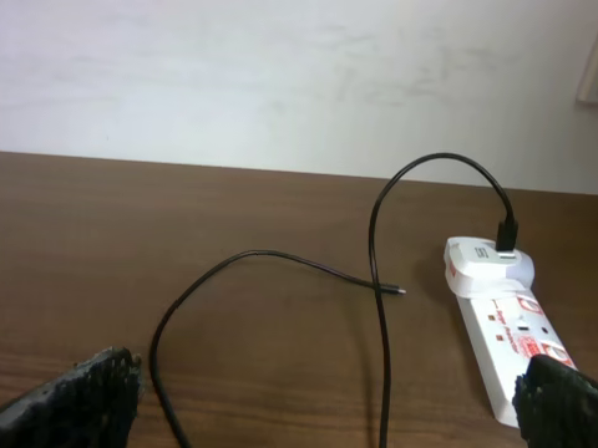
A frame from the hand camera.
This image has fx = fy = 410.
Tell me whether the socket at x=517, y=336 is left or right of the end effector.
Right

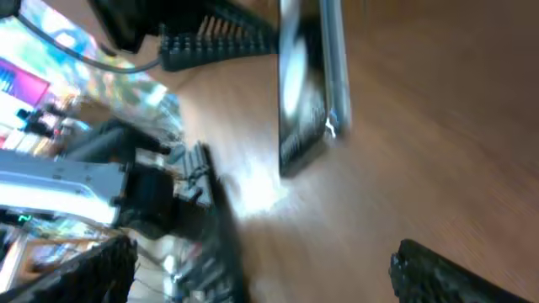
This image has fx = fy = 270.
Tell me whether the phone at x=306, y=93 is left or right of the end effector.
Right

